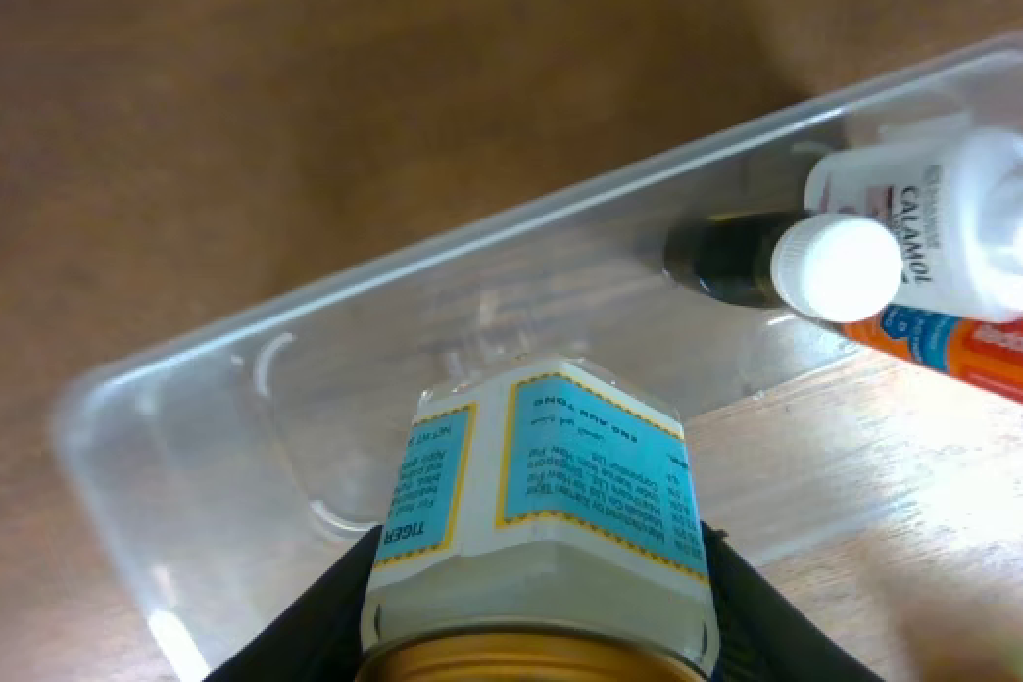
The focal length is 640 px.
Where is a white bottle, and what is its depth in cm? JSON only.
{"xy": [916, 183], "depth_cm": 20.8}
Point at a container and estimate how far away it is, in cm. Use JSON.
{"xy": [232, 436], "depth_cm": 29.0}
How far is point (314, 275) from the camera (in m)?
0.280
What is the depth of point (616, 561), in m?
0.069
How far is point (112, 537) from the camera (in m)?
0.294
